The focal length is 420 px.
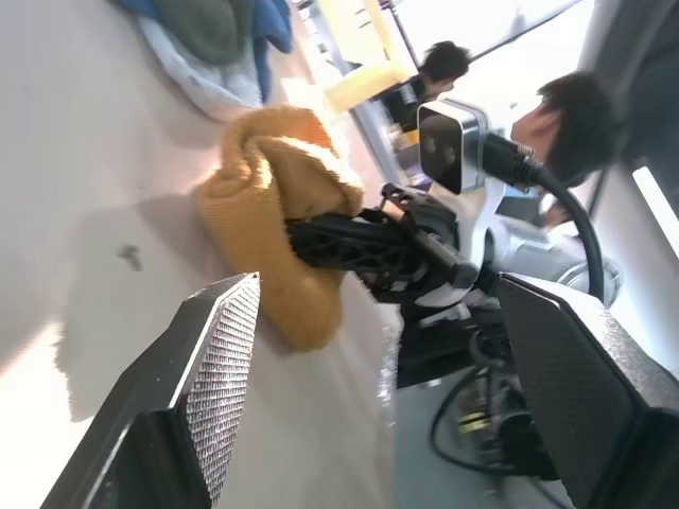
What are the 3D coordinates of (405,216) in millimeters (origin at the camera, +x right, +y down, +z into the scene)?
(34, -20, 218)

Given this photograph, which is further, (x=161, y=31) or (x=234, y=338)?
(x=161, y=31)

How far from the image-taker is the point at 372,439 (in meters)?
0.232

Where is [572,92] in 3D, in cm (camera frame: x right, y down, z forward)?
(48.7, -34.5, 87.3)

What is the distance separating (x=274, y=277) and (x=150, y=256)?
5.4 centimetres

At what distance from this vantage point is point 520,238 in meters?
0.281

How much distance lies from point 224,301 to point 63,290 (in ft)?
0.180

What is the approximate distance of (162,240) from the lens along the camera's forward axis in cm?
15.1

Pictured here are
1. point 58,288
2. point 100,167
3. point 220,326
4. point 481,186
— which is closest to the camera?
point 220,326

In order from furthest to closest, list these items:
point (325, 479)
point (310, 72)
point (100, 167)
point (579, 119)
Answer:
point (579, 119)
point (310, 72)
point (325, 479)
point (100, 167)

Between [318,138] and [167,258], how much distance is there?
0.295ft

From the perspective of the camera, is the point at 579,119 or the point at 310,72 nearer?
the point at 310,72

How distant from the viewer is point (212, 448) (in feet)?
0.231

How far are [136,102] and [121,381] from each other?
5.67 inches

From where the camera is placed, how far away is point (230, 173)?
16.3cm

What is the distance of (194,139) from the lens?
0.200 metres

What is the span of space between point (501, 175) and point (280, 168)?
10.5cm

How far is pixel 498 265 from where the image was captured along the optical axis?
272 millimetres

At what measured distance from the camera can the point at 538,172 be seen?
191mm

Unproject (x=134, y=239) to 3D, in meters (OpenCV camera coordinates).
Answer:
(-0.069, -0.006, 0.139)

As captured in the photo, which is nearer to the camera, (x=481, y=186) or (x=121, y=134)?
(x=121, y=134)

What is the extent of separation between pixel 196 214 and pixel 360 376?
0.140 meters

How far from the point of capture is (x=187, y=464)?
0.207ft
